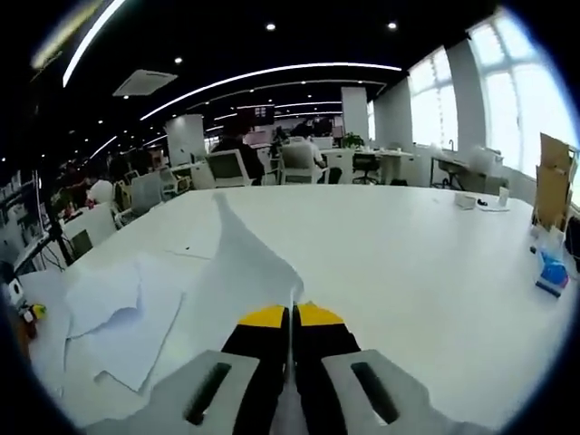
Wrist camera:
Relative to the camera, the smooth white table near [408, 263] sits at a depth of 1.0 feet.
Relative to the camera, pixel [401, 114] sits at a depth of 11.9 feet.
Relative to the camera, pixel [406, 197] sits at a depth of 2.1 feet.
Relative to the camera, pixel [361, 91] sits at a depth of 14.1 feet.
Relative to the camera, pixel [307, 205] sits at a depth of 2.1 feet.
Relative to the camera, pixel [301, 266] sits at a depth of 1.1 feet.
